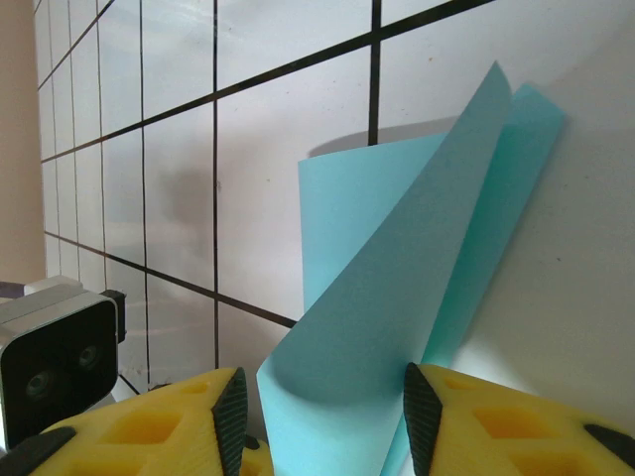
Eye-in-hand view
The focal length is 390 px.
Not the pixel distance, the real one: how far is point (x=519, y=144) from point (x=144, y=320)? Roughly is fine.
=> 27 centimeters
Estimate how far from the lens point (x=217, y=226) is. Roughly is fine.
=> 20 centimeters
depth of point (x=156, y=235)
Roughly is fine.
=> 26 centimeters
